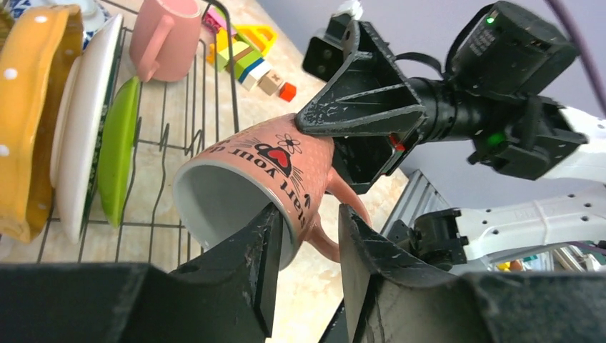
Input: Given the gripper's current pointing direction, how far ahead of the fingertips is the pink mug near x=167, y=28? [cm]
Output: about 29.0 cm
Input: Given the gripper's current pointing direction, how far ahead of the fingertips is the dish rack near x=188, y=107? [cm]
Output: about 30.0 cm
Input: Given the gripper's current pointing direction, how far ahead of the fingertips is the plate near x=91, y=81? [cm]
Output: about 8.8 cm
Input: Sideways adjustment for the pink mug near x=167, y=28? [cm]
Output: left by 17.1 cm
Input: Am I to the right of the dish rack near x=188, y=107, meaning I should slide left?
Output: yes
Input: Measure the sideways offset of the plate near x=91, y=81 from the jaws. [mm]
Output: left by 139 mm
